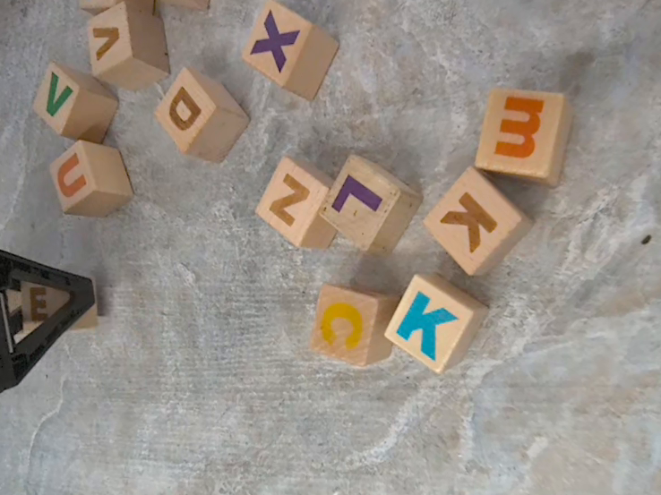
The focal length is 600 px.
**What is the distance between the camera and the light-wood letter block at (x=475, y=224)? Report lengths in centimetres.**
I'd estimate 24.2 cm.

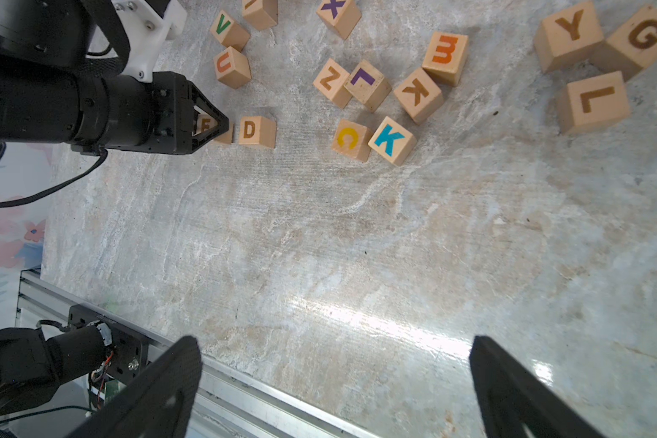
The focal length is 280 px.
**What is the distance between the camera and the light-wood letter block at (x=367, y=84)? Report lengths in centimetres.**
I'd estimate 26.2 cm.

